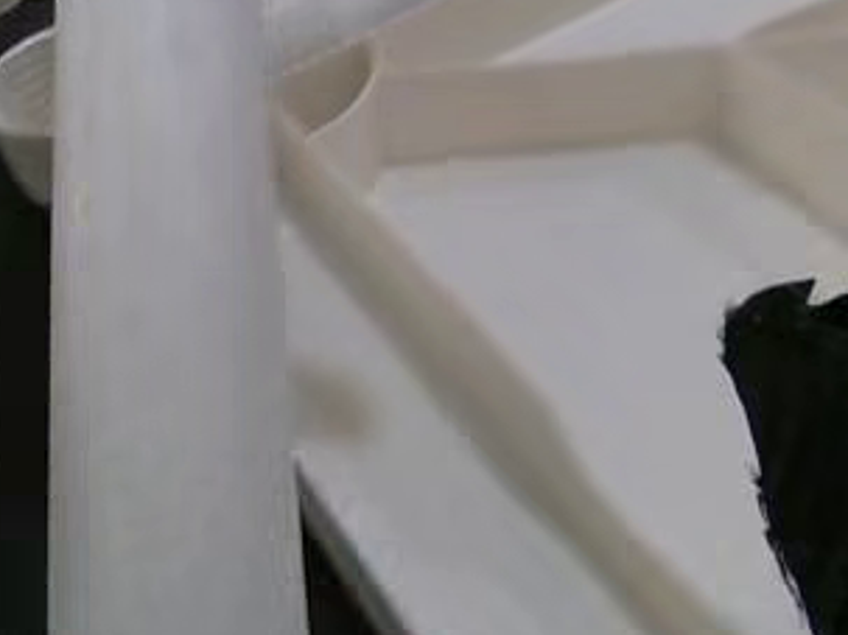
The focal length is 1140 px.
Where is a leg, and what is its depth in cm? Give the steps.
Location: (172, 398)
Opposite edges: (51, 309), (284, 309)
Size in pixels = 284 - 51 = 233 px
True size ≈ 3.0 cm
Distance from the camera = focal length · true size / size in pixels = 1140 · 3.0 / 233 = 14.7 cm
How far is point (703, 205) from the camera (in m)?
0.300
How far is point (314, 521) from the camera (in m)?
0.258
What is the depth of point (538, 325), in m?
0.286
